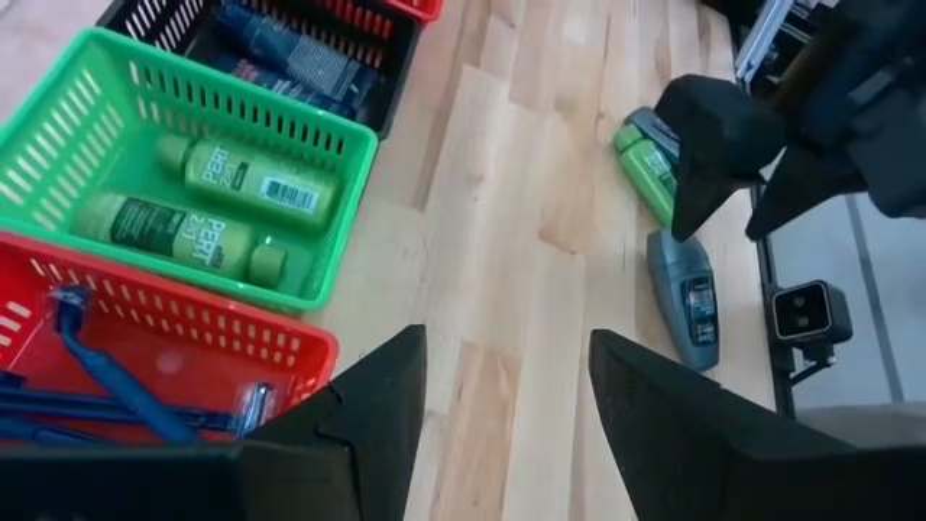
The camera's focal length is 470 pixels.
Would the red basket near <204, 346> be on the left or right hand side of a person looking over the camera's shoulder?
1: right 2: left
2
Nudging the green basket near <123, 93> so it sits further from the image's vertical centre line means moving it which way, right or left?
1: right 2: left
2
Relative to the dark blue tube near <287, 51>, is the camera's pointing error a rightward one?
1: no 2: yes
2
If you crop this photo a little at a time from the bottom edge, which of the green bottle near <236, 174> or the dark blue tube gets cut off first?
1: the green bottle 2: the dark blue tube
1
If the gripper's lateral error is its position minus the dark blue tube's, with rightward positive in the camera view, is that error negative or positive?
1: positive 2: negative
1
